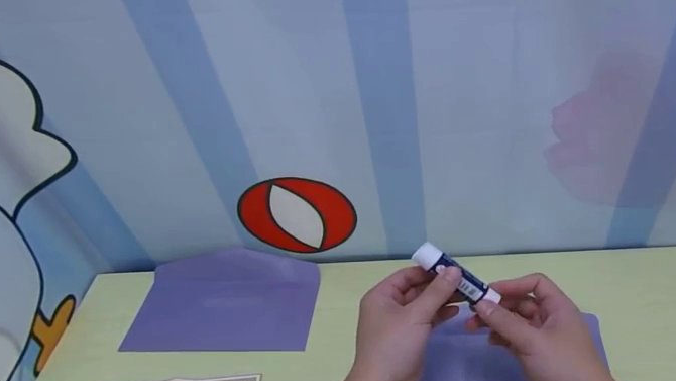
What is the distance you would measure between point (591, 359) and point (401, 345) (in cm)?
15.1

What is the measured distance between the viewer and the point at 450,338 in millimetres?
572

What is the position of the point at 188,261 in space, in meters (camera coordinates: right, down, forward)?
(-0.187, 0.101, 0.702)

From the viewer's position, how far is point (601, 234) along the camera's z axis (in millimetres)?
626

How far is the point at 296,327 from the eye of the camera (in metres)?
0.63

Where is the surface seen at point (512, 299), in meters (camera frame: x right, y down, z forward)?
(0.164, 0.113, 0.468)

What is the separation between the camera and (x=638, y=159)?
529 mm

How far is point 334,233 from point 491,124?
0.837 feet

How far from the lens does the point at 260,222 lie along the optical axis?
0.67 meters

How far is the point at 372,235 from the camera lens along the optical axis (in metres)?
0.67

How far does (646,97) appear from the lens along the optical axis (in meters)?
0.47

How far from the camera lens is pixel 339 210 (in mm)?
643

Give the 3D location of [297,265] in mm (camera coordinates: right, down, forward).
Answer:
(-51, 106, 678)

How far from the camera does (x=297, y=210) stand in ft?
2.13
